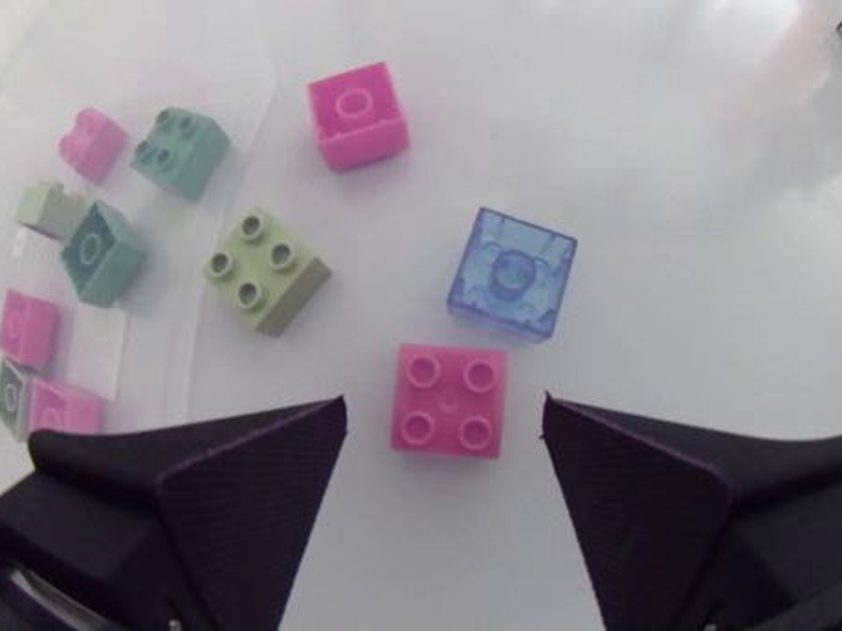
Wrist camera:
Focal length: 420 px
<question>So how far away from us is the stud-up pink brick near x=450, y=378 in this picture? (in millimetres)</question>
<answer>115 millimetres.</answer>
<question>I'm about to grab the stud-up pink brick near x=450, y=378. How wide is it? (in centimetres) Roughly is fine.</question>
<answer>3 centimetres.</answer>
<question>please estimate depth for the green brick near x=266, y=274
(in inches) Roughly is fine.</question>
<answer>5 inches.</answer>
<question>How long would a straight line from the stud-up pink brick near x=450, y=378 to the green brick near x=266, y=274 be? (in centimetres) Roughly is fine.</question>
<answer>7 centimetres.</answer>
